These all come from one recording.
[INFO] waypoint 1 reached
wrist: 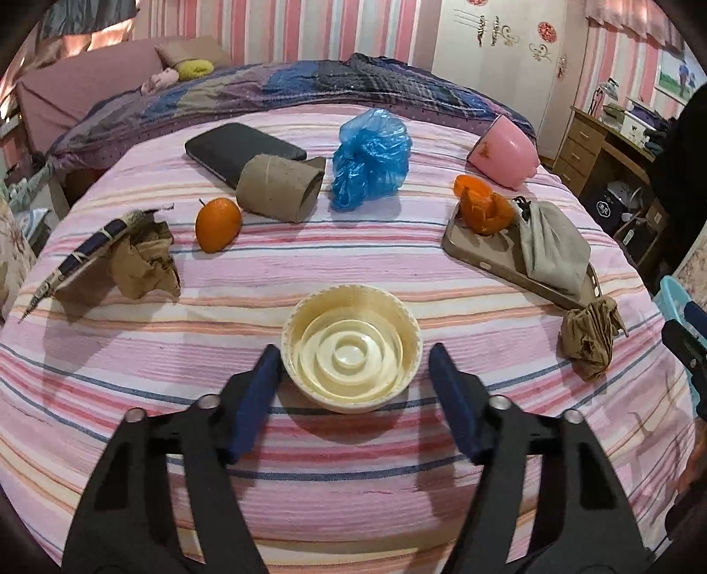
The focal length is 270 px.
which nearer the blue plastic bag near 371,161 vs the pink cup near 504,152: the blue plastic bag
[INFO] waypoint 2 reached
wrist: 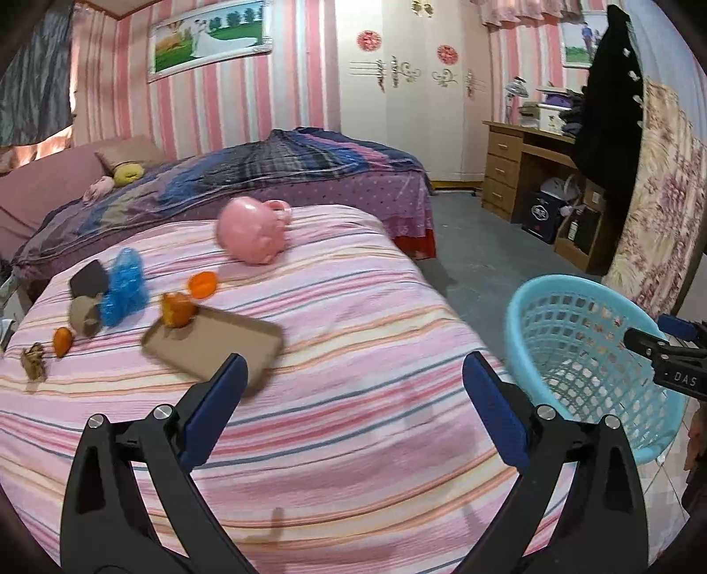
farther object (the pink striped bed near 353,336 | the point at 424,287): the point at 424,287
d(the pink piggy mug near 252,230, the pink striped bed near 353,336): 17.4 centimeters
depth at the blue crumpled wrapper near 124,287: 23.0 centimeters
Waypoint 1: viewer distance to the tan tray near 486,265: 17.2 centimeters
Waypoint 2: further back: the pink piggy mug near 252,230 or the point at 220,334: the pink piggy mug near 252,230
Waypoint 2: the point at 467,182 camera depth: 250.3 centimeters
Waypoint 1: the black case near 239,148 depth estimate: 24.1 centimeters
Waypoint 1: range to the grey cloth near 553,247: 16.1 centimeters
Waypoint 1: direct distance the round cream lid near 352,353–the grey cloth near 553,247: 16.3 centimeters
